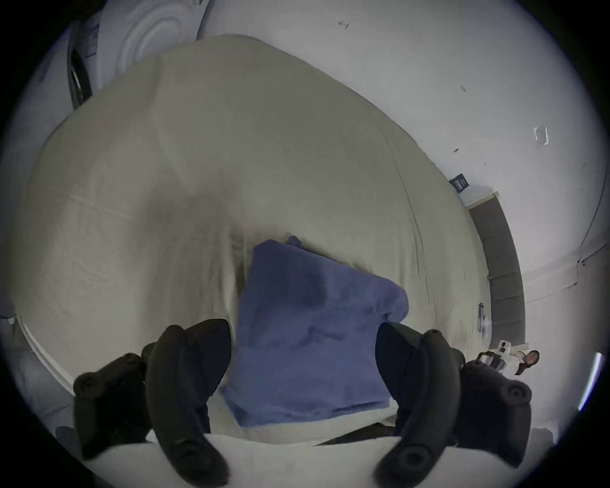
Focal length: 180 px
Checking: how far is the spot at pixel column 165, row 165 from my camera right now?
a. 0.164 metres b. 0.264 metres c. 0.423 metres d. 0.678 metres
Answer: a
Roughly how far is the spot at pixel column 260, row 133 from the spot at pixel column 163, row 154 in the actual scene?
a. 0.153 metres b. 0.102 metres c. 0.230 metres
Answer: a
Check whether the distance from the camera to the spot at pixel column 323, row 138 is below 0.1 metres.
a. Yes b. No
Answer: b
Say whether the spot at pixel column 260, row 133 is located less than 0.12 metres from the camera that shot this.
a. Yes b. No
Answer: b
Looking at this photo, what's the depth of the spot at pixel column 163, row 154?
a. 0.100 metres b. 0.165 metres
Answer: b
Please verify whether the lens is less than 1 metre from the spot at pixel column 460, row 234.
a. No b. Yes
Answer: b
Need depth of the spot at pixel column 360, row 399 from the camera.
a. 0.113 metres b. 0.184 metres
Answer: b
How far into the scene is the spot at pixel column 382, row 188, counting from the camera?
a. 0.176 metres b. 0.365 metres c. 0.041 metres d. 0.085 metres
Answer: b
